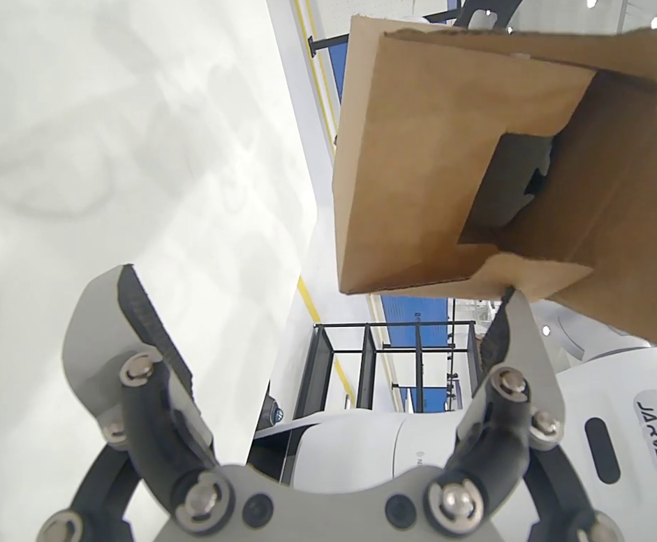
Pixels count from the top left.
What depth would a depth sensor at the camera report for pixel (196, 91), in millimetres? Leave out the unit. 332
is pixel (179, 23) closer than 700mm to the camera
(Y/N) Y
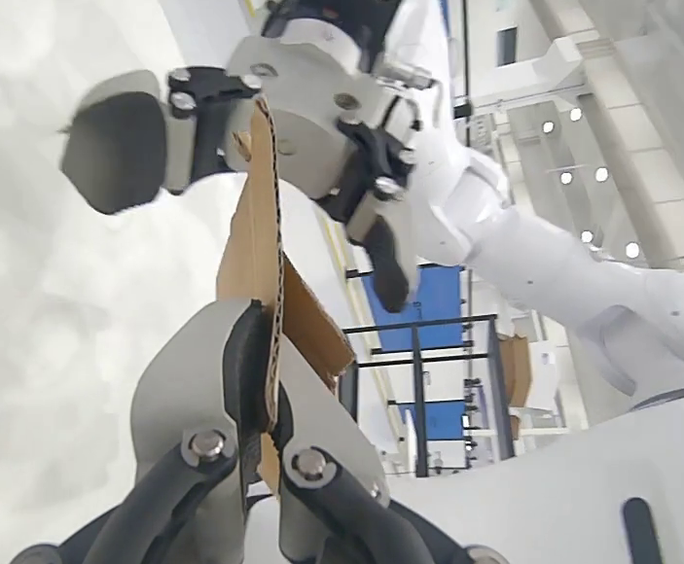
What depth would a depth sensor at the camera report for pixel (329, 199), in millimetres? Leave out the unit. 229
is pixel (367, 478) closer than 40mm to the camera
(Y/N) N
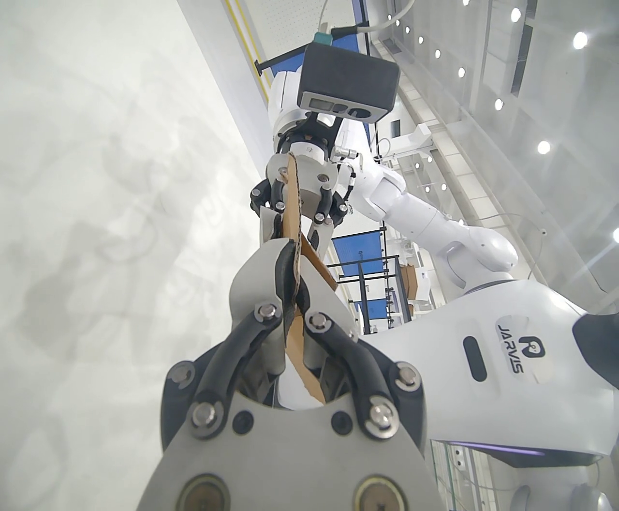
What depth would a depth sensor at the camera report for pixel (236, 7), in millimetres? Leave out the unit. 1984
is pixel (460, 94) closer than 3500mm to the camera
(Y/N) N
